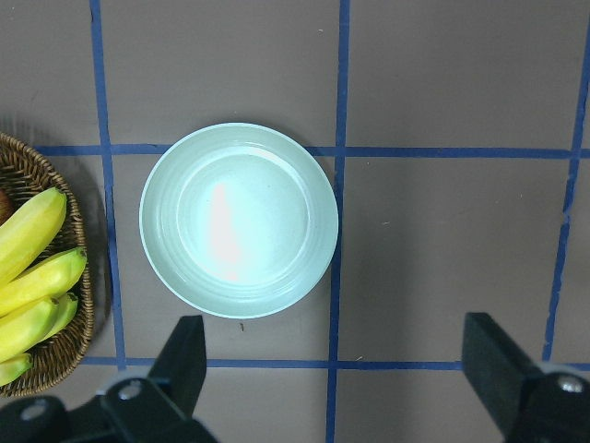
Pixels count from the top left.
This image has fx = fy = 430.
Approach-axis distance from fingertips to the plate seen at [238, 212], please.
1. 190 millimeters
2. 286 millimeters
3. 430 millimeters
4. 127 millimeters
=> 2. 286 millimeters
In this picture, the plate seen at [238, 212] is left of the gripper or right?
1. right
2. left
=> 2. left
